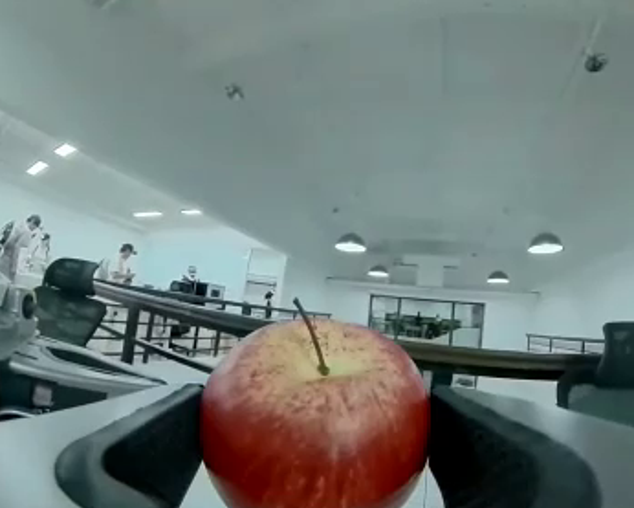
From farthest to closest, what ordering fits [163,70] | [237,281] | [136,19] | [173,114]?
[237,281] → [173,114] → [163,70] → [136,19]

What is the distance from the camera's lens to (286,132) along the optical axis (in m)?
3.572

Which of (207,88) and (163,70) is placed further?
(207,88)

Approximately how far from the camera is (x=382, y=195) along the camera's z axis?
15.449ft

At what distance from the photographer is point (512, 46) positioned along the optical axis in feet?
6.028

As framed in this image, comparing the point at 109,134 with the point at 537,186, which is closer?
the point at 109,134

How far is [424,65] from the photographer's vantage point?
7.558ft

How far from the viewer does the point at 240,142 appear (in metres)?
3.545

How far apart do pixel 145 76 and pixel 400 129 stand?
117.37 inches

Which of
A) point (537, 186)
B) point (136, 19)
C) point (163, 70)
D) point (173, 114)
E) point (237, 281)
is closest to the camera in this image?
point (136, 19)

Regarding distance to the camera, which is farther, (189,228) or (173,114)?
(189,228)

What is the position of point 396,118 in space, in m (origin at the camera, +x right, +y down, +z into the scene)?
(0.959, -1.632, 3.057)

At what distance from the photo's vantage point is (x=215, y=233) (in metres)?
6.417

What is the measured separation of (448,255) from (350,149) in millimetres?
3334

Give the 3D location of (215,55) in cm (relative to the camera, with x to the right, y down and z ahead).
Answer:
(-107.3, -208.6, 244.8)

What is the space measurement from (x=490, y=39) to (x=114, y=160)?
387.2 centimetres

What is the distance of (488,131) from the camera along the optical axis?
291.0 centimetres

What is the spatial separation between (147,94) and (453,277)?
6181 millimetres

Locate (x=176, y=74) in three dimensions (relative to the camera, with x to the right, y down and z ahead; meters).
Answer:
(-1.522, -1.948, 2.497)

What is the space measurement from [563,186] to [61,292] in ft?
18.618

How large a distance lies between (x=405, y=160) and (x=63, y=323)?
405.9 centimetres

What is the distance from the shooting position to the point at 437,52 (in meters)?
2.135

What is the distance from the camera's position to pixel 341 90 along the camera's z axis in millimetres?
2796
